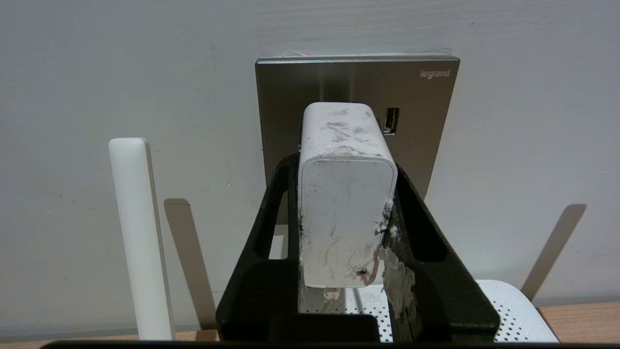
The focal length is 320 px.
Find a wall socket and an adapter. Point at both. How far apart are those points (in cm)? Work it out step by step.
Wall socket: at (356, 85), depth ≈ 14.0 cm
Adapter: at (345, 194), depth ≈ 10.2 cm
Difference in the image plane ≈ 4.8 cm
Depth difference = 14.0 − 10.2 = 3.8 cm
Distance = √(difference in the image plane² + depth difference²) = √(4.8² + 3.8²) = 6.1 cm
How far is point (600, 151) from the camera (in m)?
0.180
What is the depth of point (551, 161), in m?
0.179
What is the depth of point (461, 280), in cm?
7.4
